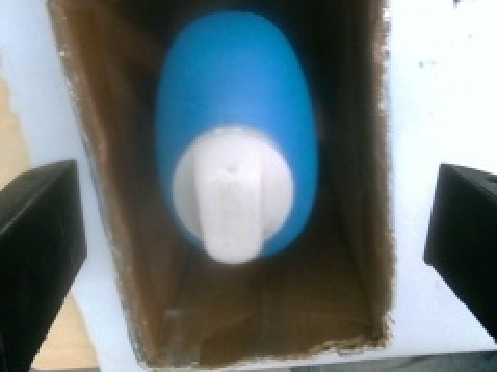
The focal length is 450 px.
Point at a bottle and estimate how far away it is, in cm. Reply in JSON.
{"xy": [238, 119], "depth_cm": 12.8}
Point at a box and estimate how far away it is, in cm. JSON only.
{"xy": [367, 131], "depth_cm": 15.2}
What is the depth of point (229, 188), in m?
0.11
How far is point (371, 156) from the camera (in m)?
0.15
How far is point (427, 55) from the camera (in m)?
0.28
